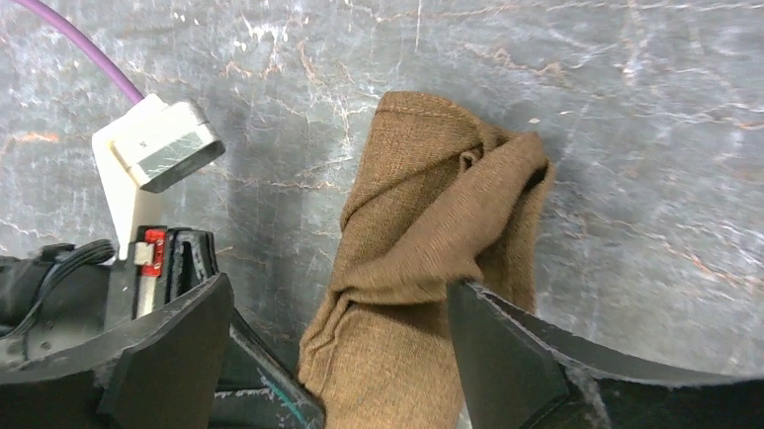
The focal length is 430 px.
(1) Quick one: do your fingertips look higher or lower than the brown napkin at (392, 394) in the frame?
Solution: higher
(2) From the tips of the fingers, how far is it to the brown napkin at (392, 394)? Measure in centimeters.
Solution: 8.3 centimeters
